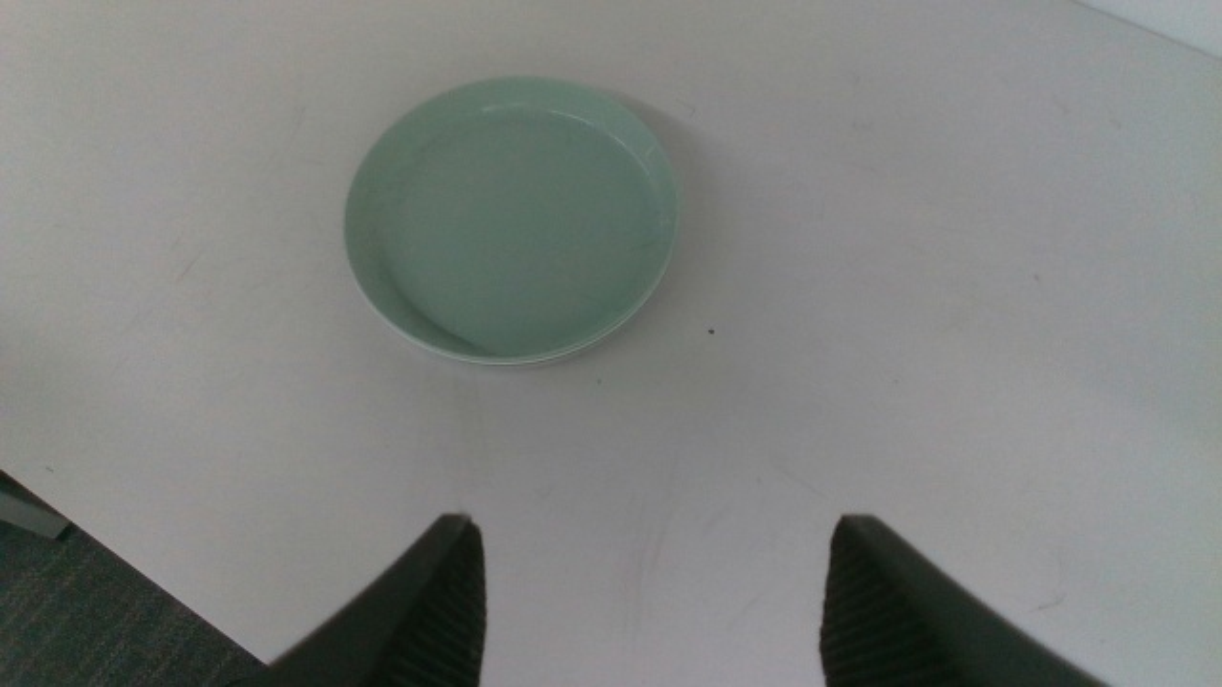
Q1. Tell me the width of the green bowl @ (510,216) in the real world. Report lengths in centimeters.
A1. Approx. 18.5 centimeters.

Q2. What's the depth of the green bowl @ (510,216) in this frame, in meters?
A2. Approx. 0.501 meters.

